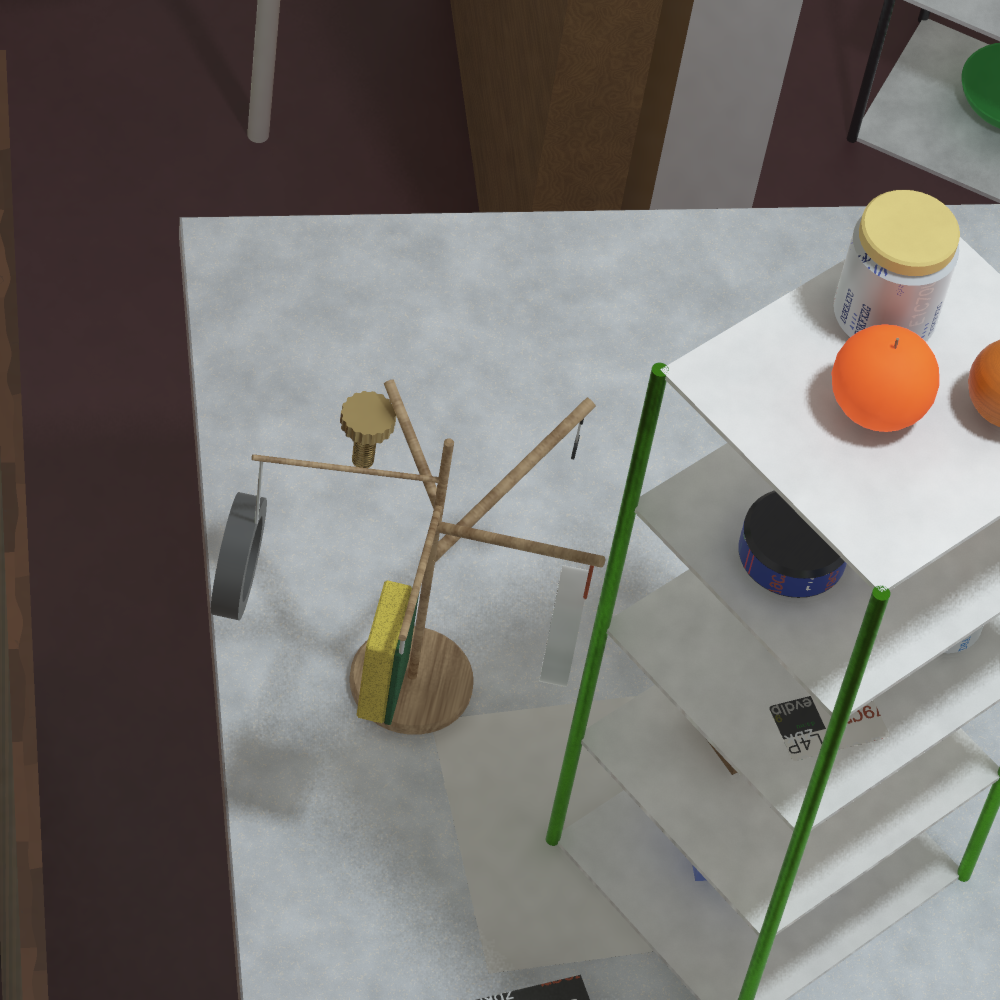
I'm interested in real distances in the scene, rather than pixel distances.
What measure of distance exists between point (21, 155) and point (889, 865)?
1885 millimetres

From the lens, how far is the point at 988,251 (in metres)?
3.79

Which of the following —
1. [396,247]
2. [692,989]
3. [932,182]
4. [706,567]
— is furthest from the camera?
[932,182]

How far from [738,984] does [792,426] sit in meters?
0.69

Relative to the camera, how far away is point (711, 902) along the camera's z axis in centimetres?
329.9

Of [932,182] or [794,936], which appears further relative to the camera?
[932,182]

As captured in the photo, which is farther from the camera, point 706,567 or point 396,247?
point 396,247

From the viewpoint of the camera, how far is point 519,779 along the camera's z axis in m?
3.36

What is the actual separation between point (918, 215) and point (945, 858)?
80.9 cm

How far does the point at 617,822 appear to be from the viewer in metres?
3.34

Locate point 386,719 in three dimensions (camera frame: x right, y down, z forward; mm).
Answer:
(-96, 185, 3144)

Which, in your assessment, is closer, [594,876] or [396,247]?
[594,876]

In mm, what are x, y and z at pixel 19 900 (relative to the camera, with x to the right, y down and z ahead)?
(-382, 319, 2968)

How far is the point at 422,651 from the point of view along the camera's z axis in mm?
3412

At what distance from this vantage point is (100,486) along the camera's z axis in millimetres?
4479

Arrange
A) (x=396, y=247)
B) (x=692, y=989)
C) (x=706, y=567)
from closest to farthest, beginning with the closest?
1. (x=706, y=567)
2. (x=692, y=989)
3. (x=396, y=247)

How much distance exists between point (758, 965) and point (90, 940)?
1.22 meters

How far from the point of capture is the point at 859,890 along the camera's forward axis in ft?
10.90

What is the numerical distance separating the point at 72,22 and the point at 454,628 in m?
1.72

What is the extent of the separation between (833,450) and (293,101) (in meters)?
2.24

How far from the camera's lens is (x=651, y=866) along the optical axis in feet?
10.87

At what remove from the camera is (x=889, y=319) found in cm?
276.8

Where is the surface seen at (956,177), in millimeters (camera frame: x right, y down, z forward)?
(601, -424, 4907)
